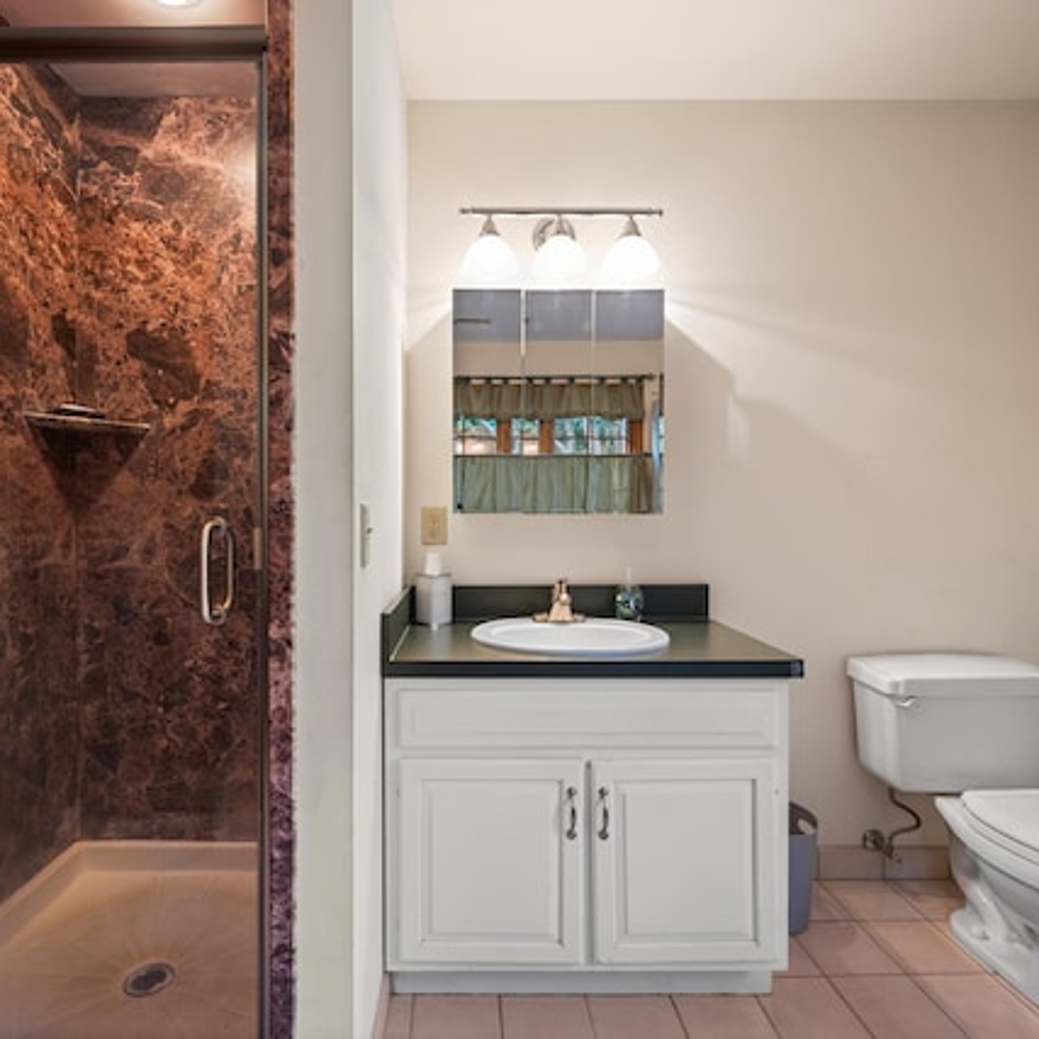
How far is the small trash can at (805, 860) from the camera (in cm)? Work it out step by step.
Edges: (801, 804), (801, 934)
Physical span: about 35.3 cm
Span in the image = 934 - 804 = 130 px
Focal length: about 740 px
Distance from the camera = focal length * physical span / span in the image = 740 * 35.3 / 130 = 200.9 cm
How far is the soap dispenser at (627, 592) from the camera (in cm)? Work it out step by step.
Edges: (631, 569), (627, 620)
Physical span: about 15.4 cm
Span in the image = sqrt((631 - 627)^2 + (620 - 569)^2) = 51 px
Distance from the camera = focal length * physical span / span in the image = 740 * 15.4 / 51 = 223.5 cm
